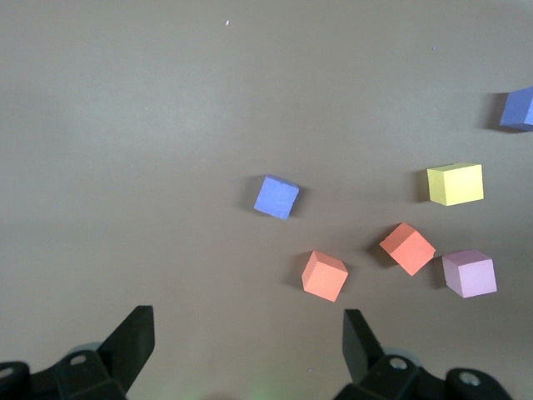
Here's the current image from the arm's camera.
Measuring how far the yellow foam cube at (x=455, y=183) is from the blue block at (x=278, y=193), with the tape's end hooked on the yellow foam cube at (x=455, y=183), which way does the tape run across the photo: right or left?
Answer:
Left.
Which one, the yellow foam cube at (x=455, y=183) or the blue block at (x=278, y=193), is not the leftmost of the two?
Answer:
The yellow foam cube.
